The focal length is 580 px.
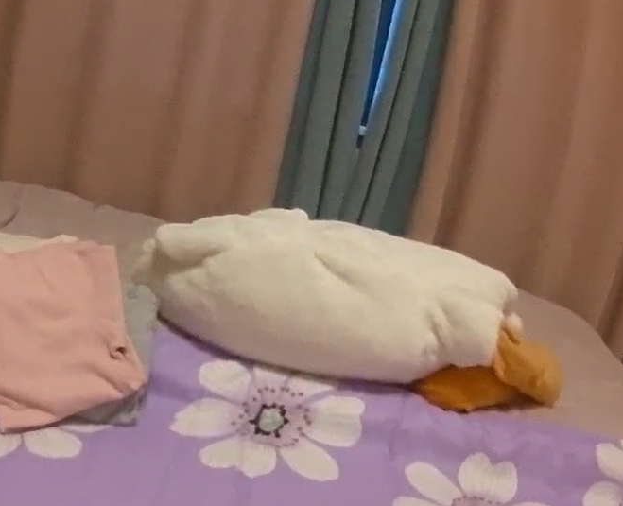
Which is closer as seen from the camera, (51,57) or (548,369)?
(548,369)

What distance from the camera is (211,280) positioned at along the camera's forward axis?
76.2 cm

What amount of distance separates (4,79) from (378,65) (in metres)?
1.010

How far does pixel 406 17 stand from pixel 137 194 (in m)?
0.852

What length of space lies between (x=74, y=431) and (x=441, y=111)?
46.74 inches

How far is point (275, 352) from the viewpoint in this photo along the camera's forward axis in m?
0.761

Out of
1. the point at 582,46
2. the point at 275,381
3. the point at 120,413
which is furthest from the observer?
the point at 582,46

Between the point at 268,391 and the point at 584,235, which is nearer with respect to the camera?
the point at 268,391

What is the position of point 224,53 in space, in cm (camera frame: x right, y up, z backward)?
(-20.6, 53.5, -146.6)

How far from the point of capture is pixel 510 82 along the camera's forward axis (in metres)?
1.445

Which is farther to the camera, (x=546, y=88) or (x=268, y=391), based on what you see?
(x=546, y=88)

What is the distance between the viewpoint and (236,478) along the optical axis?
60.7 centimetres

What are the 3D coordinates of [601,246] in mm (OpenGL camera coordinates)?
(819, 66, -1513)

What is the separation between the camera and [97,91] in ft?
4.845

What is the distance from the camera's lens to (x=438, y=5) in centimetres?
141.1

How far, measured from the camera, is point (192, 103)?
4.888 feet

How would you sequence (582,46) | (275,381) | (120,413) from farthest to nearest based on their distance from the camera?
(582,46), (275,381), (120,413)

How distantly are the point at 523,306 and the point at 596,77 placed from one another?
2.251ft

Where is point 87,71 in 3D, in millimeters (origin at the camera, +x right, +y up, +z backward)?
(-576, 526, -1463)

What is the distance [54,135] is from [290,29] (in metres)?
0.693

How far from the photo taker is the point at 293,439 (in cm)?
71.2

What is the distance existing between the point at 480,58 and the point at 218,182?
2.538ft

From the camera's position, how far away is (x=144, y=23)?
56.92 inches
